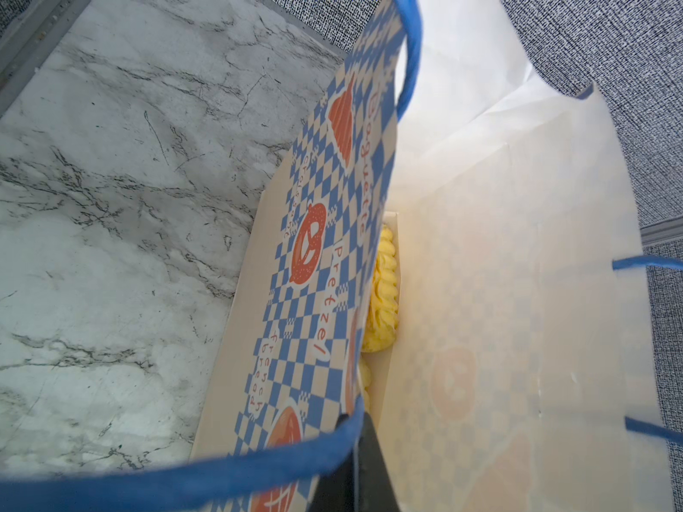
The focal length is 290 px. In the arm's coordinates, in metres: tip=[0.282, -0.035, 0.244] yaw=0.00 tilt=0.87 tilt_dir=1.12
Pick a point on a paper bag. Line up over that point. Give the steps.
Paper bag: at (485, 186)
Going straight down, the gripper lands at: (344, 430)
Error right in the picture: about 0.139 m
Error up in the picture: about 0.136 m
Picture right, in the arm's axes = (cos(yaw), sin(yaw)) = (cos(0.00), sin(0.00)) = (1.000, 0.000)
Picture up, in the arm's axes = (-sin(yaw), cos(yaw)) = (0.000, 1.000)
Move = error right * picture right + error up * picture up = 0.139 * (1.000, 0.000) + 0.136 * (0.000, 1.000) = (0.139, 0.136) m
New position = tip + move = (0.282, -0.035) + (0.139, 0.136) = (0.421, 0.101) m
Distance to move = sqrt(0.139^2 + 0.136^2) = 0.194 m
Lined up already (within 0.02 m)? 0.194 >= 0.02, so no
